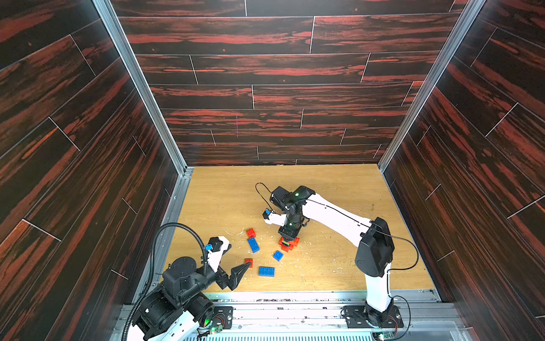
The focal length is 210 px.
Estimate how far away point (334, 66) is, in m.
0.815
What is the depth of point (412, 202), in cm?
99.1
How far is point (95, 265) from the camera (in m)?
0.652
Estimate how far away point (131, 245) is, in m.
0.826
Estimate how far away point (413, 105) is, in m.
0.939
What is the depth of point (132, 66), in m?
0.798
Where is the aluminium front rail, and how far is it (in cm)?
(259, 315), 76.6 cm
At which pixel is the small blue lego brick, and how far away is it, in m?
(278, 255), 0.884 m
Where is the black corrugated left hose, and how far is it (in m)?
(127, 328), 0.465 m
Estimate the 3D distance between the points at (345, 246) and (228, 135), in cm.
77.5
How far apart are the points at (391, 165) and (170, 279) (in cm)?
119.7
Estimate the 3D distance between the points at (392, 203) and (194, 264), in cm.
101.5
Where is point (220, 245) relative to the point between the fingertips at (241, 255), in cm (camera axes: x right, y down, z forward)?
-4.0, -5.8, -10.2
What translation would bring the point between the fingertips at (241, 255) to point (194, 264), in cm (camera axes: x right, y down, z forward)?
-8.8, -2.8, -16.1
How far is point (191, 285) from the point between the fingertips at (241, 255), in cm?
18.7
